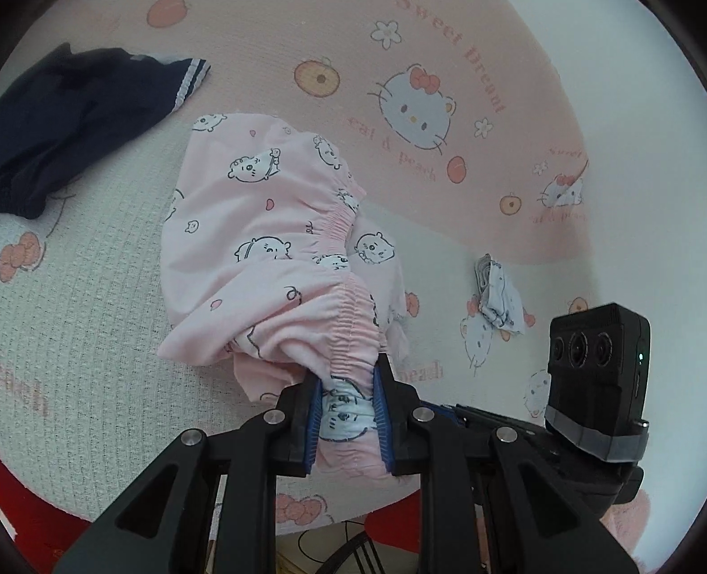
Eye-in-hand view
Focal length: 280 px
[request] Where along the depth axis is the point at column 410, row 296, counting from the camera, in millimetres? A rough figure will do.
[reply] 309 millimetres.
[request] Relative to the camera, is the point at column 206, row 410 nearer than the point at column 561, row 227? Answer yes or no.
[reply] Yes.
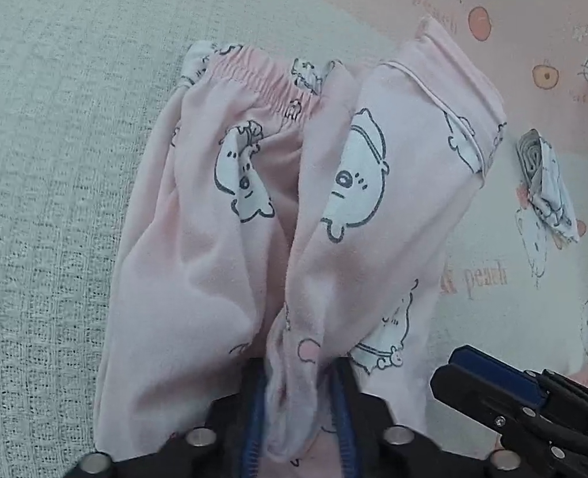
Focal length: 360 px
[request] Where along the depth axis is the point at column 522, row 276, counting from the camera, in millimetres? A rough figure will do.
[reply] 279 millimetres.
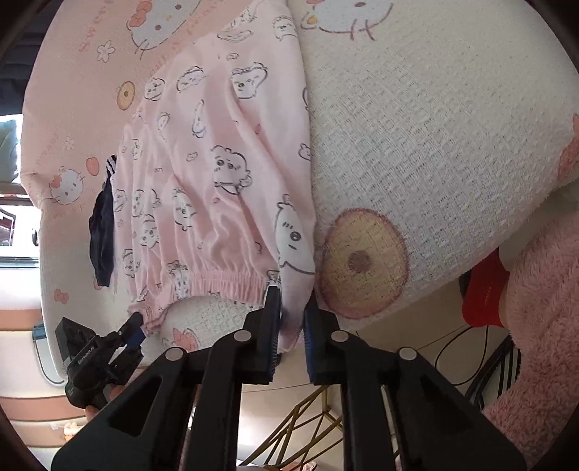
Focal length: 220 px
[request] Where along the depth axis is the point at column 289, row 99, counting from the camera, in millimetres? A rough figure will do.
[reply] 119 millimetres.
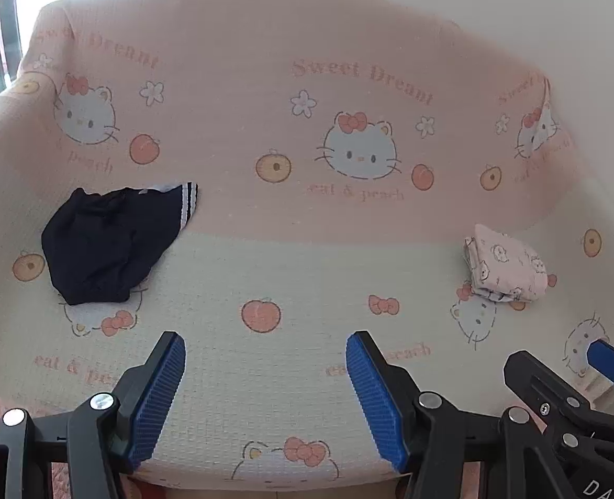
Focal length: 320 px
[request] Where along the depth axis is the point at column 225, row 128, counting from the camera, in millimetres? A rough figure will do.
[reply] 551 millimetres.
